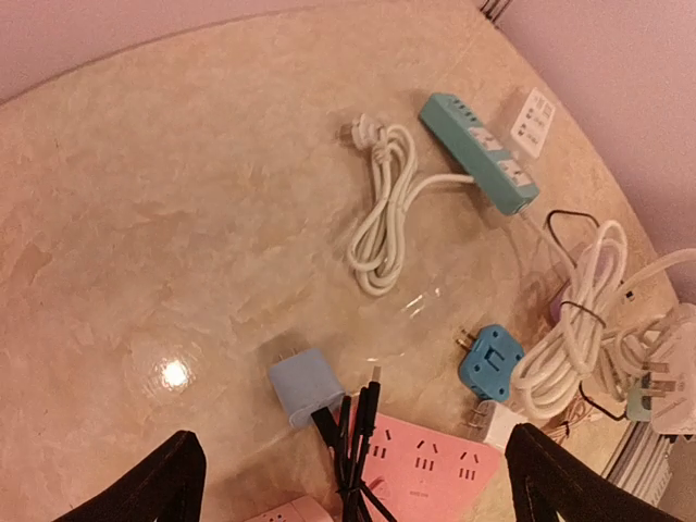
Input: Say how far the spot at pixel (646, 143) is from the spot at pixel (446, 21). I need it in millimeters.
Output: 419mm
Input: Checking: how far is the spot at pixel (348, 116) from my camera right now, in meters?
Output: 0.38m
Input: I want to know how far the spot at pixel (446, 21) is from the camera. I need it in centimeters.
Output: 54cm
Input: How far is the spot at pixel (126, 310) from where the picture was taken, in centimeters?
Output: 25cm
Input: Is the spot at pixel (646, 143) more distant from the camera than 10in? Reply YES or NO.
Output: YES
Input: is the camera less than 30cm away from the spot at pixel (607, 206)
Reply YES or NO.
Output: NO
